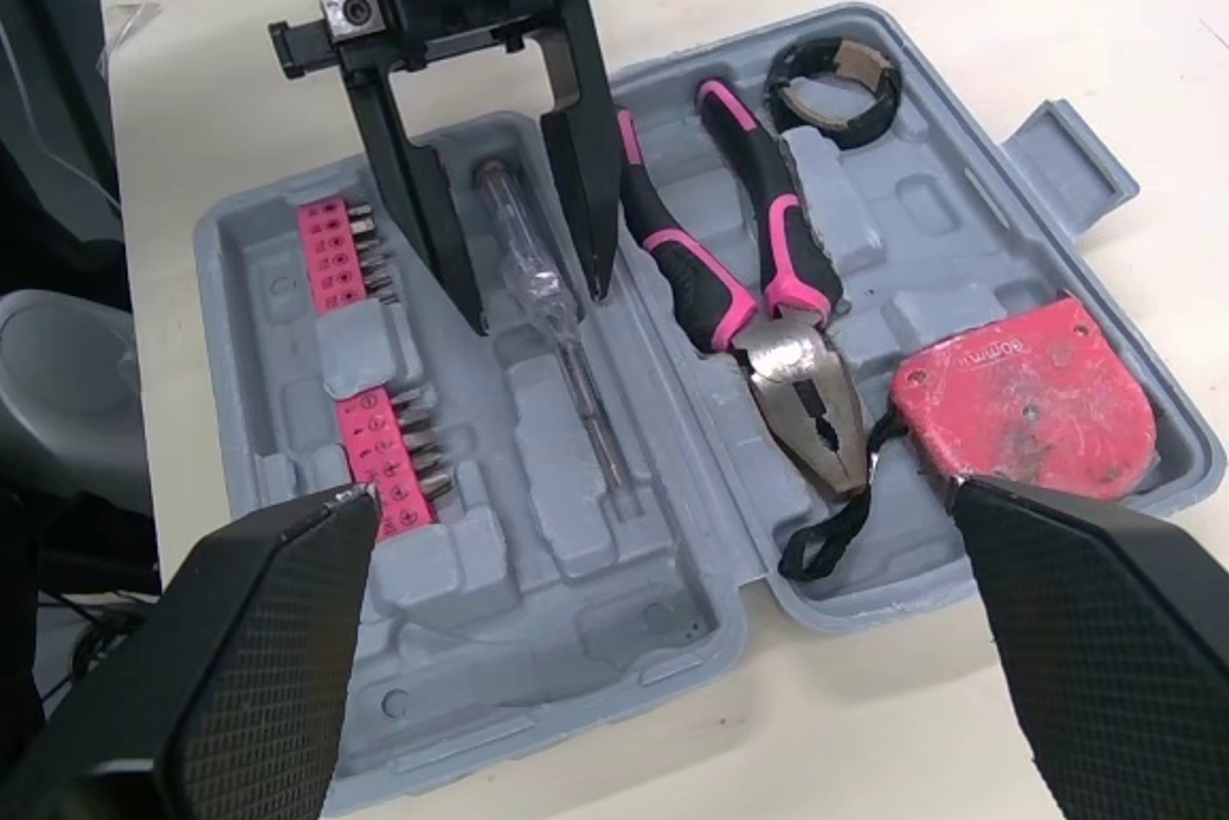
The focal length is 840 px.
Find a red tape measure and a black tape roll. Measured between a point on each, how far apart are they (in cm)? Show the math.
Red tape measure: at (1017, 403), depth ≈ 21.5 cm
Black tape roll: at (836, 86), depth ≈ 28.9 cm
Offset across the image ≈ 11.5 cm
Depth offset = 28.9 - 21.5 = 7.4 cm
Distance = sqrt(offset across the image^2 + depth offset^2) = sqrt(11.5^2 + 7.4^2) = 13.7 cm
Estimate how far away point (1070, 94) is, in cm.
28.9
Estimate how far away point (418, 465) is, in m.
0.234
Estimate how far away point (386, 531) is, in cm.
22.2
